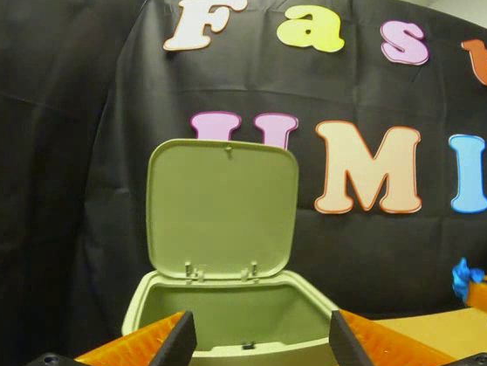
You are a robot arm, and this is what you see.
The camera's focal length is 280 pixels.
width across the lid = 17.8cm
